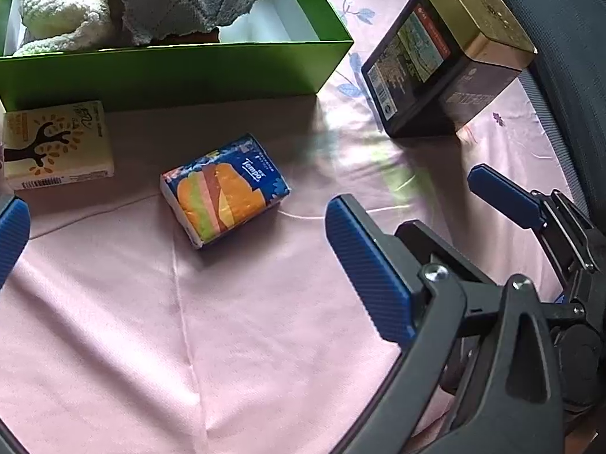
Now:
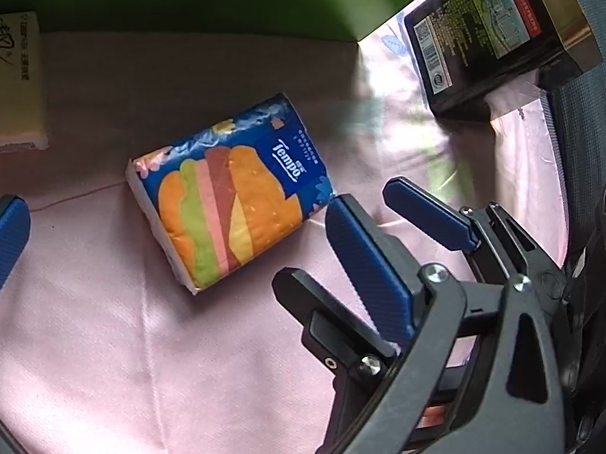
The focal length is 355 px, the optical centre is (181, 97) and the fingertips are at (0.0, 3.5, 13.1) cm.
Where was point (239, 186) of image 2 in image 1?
[222, 184]
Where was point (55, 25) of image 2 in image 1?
[113, 107]
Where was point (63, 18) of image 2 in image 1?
[117, 103]
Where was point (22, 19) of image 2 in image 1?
[94, 105]
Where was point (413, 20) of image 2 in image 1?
[367, 68]
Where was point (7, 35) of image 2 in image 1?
[87, 114]
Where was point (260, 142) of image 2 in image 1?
[234, 161]
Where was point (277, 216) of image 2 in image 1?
[247, 201]
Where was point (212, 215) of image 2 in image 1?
[207, 200]
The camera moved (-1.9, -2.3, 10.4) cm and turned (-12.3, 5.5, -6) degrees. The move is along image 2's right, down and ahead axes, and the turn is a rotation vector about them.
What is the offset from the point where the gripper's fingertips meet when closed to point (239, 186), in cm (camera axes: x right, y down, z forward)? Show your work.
Match in image 1: (222, 184)
Lens distortion: small
Without the rotation = (222, 184) rotated by (12.3, -5.5, 6) degrees = (182, 108)
Disparity in y = 108 − 186 = -78 px
Pixels from centre = 108 − 97 = 11 px
Depth = (focal length × move down − pixels from centre × move ahead) ÷ disparity = (355 × (-2.3) − 11 × 10.4) ÷ (-78) = (-816.5 − 114.4) ÷ (-78) = -930.9 ÷ (-78) = 11.9 cm
Right of the camera = (x − centre x) × depth ÷ focal length = (239 − 181) × 11.9 ÷ 355 = 1.9 cm
Down from the camera = (y − centre y) × depth ÷ focal length = (186 − 97) × 11.9 ÷ 355 = 3.0 cm
Offset = (right, down, depth) − fingertips = (1.9, 3.0, 11.9) − (0.0, 3.5, 13.1) = (1.9, -0.5, -1.2) cm
Would the fingertips close on that exact spot? maybe
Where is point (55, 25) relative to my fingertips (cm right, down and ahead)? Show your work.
Match in image 1: (113, 107)
Lens distortion: too large to triangulate
Estimated depth ≈ 14.6 cm
Right of the camera ≈ -5.5 cm
Down from the camera ≈ -3.2 cm
Offset = (right, down, depth) − fingertips = (-5.5, -3.2, 14.6) − (0.0, 3.5, 13.1) = (-5.5, -6.7, 1.5) cm
Would the fingertips close on that exact spot? no
